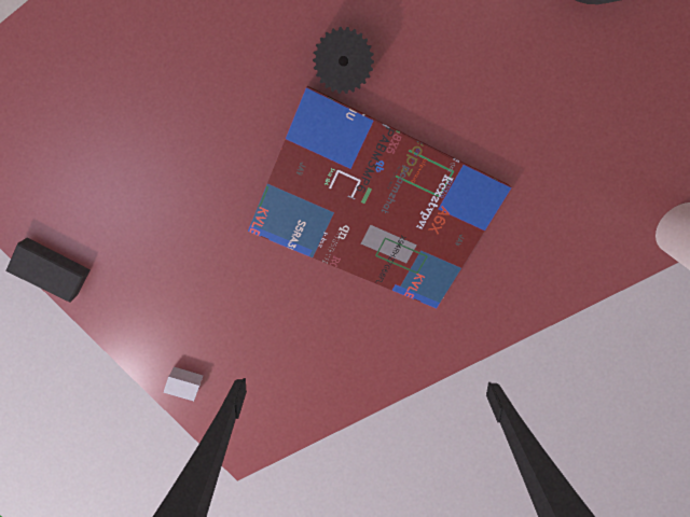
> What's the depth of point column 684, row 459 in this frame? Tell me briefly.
Maybe 0.512 metres.
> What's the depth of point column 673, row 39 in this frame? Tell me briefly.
Maybe 0.335 metres.
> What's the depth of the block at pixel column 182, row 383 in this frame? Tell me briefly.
Maybe 0.427 metres.
